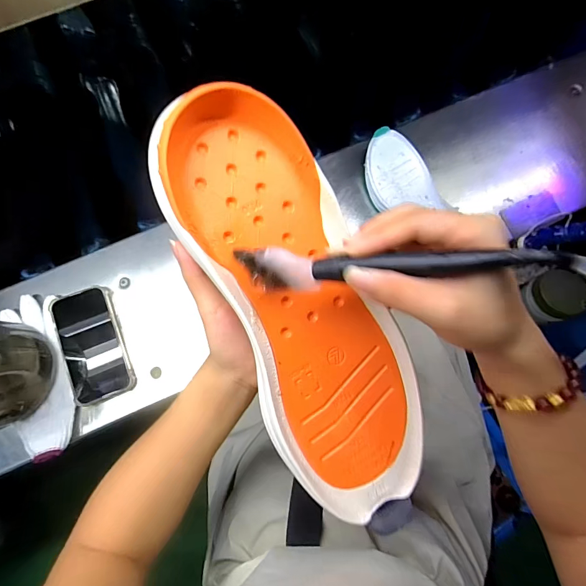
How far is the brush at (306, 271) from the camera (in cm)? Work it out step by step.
Opposite edges: (246, 267), (585, 267)
Physical size parallel to the image plane: about 18.4 cm
Apparent size = 585 - 246 = 339 px
Focal length: about 370 px
Depth = focal length * physical size / apparent size = 370 * 18.4 / 339 = 20.1 cm
